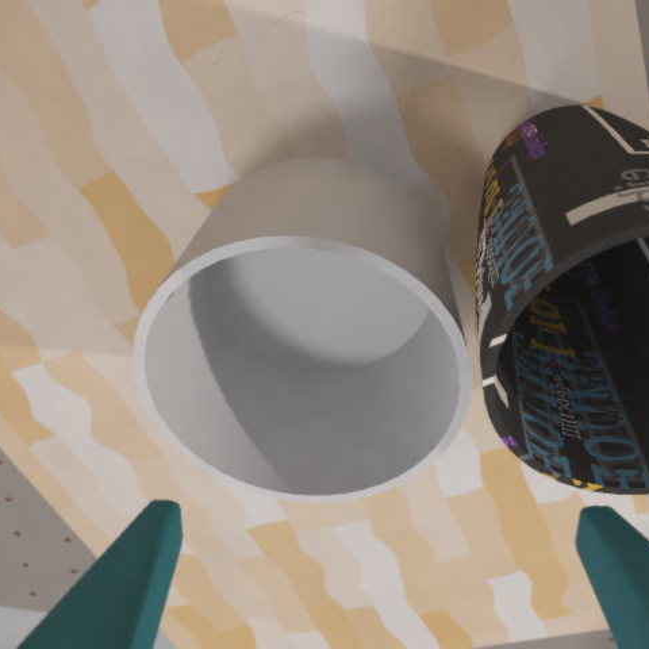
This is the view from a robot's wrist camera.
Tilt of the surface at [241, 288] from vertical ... 90°
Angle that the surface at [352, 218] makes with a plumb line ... 3°
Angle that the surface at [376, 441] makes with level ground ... 87°
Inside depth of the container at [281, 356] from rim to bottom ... 2.5 inches
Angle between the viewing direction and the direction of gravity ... 35°
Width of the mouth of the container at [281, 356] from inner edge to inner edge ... 3.7 inches
